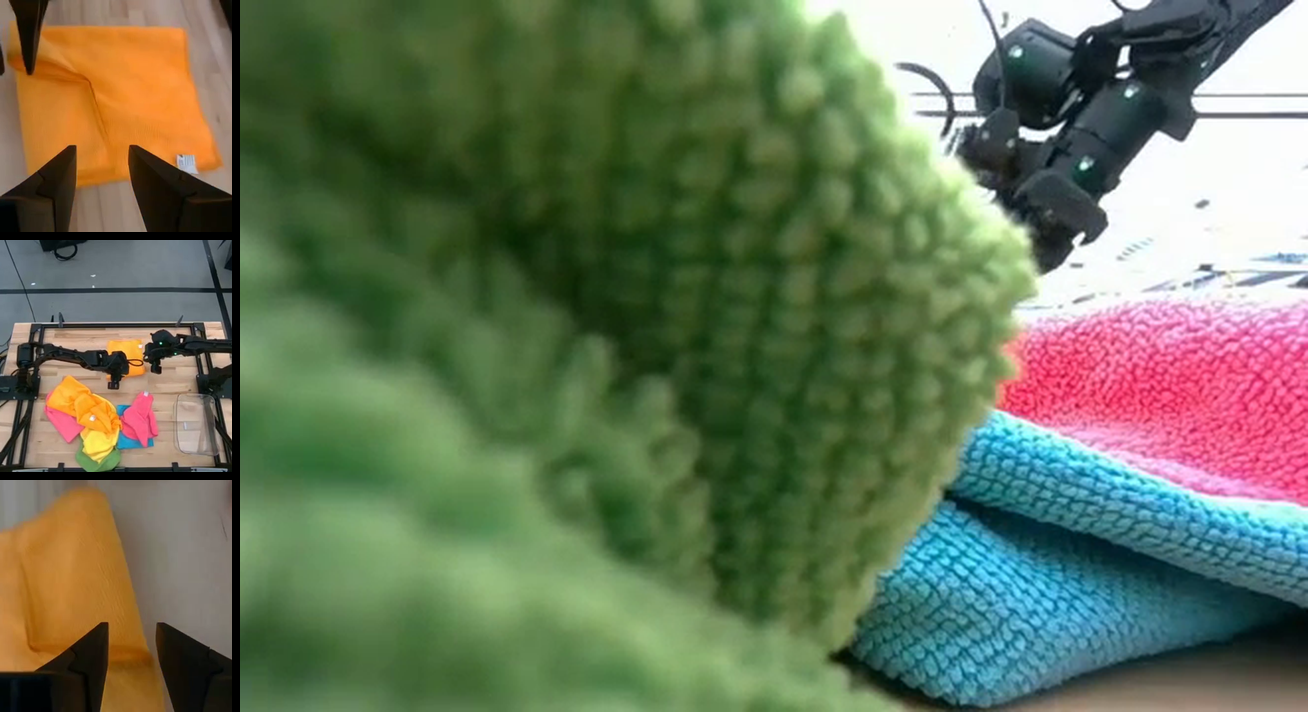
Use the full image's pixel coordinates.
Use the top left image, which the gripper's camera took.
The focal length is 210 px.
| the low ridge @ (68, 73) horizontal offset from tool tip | Left by 3.1 centimeters. |
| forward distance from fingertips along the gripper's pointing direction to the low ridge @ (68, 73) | 13.9 centimeters. |
